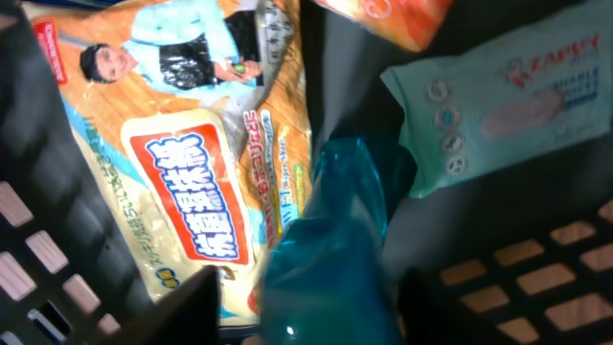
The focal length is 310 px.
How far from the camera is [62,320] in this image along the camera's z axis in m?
0.187

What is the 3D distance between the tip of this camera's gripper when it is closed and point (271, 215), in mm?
84

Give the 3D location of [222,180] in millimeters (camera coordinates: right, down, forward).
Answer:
(-44, 4, 158)

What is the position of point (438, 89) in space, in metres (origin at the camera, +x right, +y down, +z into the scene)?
(0.069, -0.044, 0.165)

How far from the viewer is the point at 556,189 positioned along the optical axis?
0.627 feet

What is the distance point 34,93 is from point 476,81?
0.825 feet

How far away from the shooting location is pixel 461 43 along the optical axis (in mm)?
168

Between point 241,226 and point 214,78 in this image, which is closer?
point 214,78

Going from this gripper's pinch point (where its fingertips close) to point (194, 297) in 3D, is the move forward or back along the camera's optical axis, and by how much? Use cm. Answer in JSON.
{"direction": "back", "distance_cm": 2.0}

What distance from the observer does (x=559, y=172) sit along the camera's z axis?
0.187m

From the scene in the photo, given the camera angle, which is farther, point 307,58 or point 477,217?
point 477,217

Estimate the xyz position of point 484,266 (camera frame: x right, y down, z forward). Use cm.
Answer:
(11.0, 5.9, 19.5)

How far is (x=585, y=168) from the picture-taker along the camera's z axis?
0.187 metres

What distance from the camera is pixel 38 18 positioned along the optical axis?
0.139 meters

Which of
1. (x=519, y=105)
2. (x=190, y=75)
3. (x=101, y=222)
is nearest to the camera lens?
(x=190, y=75)

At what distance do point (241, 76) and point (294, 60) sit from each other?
0.088 ft

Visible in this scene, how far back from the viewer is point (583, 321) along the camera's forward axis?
150mm

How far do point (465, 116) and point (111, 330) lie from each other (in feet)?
0.866

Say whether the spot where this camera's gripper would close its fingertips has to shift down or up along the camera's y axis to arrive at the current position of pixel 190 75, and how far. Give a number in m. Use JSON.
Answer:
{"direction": "up", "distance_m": 0.077}

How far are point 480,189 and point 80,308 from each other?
0.266 metres

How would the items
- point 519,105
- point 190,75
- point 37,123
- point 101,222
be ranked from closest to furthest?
1. point 190,75
2. point 519,105
3. point 37,123
4. point 101,222

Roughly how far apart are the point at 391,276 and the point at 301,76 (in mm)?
147

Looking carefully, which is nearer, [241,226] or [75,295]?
[241,226]

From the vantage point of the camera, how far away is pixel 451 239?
0.206 m

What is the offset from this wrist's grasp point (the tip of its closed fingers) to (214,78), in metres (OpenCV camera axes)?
(-0.042, -0.076, 0.043)

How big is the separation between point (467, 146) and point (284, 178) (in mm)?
105

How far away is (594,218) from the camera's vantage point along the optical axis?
189 millimetres
